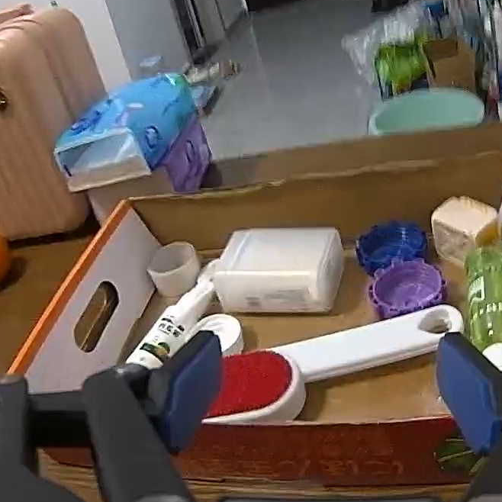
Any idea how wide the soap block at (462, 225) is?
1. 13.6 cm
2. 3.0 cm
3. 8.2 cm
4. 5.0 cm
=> 4. 5.0 cm
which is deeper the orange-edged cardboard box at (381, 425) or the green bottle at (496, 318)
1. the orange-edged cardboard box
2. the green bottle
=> 2. the green bottle
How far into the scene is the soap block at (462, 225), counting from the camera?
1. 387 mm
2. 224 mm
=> 1. 387 mm
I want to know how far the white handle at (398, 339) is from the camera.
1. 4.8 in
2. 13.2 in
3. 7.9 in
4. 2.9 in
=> 2. 13.2 in
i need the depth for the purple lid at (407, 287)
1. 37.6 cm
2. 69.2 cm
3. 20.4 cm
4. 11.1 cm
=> 1. 37.6 cm
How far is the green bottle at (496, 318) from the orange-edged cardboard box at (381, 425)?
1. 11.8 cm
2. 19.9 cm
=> 1. 11.8 cm
